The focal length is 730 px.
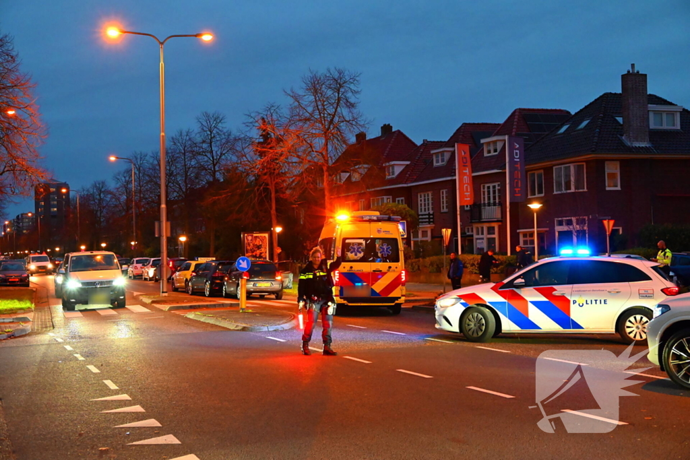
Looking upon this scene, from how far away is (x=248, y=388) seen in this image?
30.4 ft

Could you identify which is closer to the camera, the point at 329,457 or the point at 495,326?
the point at 329,457

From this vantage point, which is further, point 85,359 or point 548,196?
point 548,196

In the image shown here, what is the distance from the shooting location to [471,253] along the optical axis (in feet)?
157

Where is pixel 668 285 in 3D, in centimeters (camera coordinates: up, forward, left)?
(-94, 1235, -545)

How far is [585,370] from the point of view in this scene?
1006 centimetres

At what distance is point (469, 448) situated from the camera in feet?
20.5

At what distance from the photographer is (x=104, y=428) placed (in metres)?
7.30

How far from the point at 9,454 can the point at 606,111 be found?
3906cm

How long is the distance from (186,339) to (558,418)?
9.23m

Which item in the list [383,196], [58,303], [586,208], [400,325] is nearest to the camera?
[400,325]

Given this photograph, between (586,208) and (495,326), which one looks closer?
(495,326)

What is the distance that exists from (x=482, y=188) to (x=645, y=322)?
34249 millimetres

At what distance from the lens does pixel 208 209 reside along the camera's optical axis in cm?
5744

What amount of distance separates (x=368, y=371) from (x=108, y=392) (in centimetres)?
352

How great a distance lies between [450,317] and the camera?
13766mm

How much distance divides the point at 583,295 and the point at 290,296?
1797cm

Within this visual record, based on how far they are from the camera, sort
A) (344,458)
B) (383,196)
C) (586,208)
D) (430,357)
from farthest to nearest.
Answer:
(383,196) → (586,208) → (430,357) → (344,458)

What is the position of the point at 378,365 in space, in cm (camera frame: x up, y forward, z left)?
(-202, 1091, -50)

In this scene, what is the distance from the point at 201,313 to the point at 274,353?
802 cm

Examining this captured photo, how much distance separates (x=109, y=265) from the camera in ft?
79.5

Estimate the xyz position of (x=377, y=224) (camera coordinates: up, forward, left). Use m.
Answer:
(0.15, 20.16, -0.88)

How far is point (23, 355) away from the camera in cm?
1301
